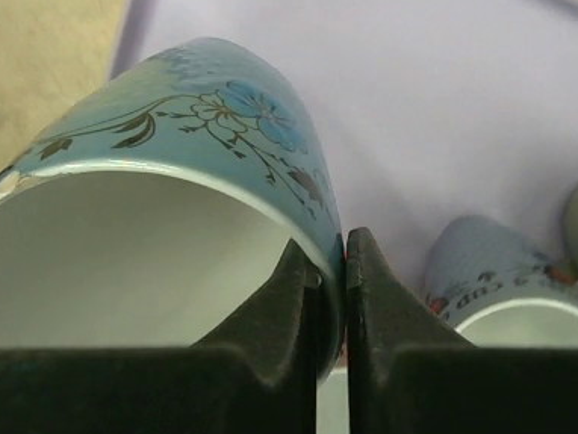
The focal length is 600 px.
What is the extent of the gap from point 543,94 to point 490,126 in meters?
0.028

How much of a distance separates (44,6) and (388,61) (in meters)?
0.154

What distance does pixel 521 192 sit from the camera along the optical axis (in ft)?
0.920

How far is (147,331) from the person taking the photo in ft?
0.553

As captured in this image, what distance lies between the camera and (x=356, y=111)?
27.1 cm

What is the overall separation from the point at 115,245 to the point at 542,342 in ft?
0.624

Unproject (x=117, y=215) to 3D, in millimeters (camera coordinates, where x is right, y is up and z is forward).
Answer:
(-47, 1, 167)

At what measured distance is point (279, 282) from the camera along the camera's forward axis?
0.106m

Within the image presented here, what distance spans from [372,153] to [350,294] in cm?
18.5

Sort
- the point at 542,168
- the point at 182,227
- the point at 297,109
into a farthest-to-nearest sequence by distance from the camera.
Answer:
the point at 542,168 → the point at 182,227 → the point at 297,109

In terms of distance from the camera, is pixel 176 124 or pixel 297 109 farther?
pixel 297 109

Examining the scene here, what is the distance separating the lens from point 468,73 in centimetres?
25.8

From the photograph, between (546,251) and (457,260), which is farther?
(546,251)

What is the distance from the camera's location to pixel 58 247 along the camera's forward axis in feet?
0.498

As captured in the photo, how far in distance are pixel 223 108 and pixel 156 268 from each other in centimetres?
6.7

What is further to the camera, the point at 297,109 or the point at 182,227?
the point at 182,227

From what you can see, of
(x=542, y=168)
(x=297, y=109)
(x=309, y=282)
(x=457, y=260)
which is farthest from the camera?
(x=542, y=168)

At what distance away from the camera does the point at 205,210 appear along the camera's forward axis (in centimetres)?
18.1

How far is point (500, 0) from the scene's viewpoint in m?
0.243

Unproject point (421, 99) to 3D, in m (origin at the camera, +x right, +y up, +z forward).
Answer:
(0.061, 0.054, 0.265)

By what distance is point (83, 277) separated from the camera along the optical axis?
0.160 meters

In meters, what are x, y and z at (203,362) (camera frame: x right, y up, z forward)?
(-0.005, -0.008, 0.035)
